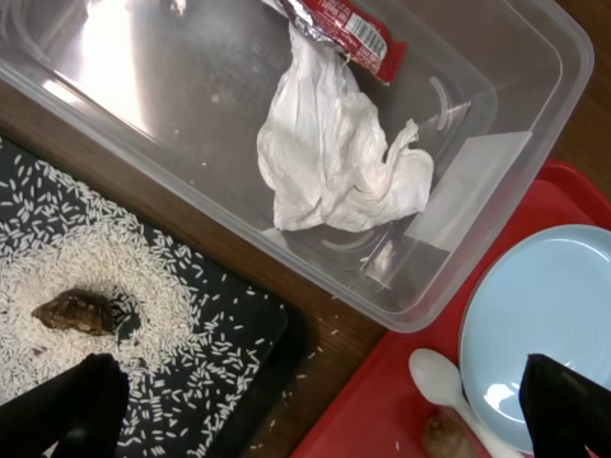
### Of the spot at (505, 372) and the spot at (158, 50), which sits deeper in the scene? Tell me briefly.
The spot at (505, 372) is further.

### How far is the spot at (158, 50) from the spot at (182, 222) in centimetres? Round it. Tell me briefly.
About 11 cm.

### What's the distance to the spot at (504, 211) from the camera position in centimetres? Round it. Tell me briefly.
Depth: 21 cm.

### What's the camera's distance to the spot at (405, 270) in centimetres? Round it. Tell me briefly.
27 cm.

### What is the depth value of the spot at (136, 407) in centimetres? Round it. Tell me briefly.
It's roughly 29 cm from the lens.

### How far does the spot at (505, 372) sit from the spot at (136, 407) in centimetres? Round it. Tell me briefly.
28 cm

